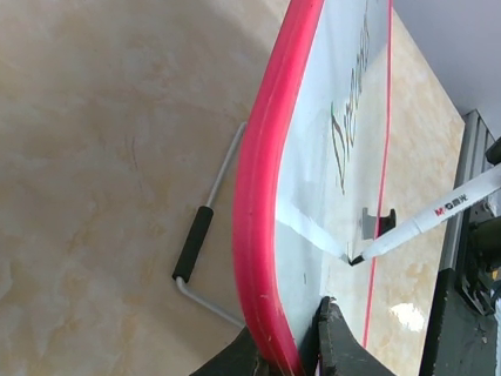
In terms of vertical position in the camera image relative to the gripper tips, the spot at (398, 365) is further down.
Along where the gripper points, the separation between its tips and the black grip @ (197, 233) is 0.11 m.
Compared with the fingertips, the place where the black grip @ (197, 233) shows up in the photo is higher.
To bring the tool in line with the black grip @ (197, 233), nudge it left.
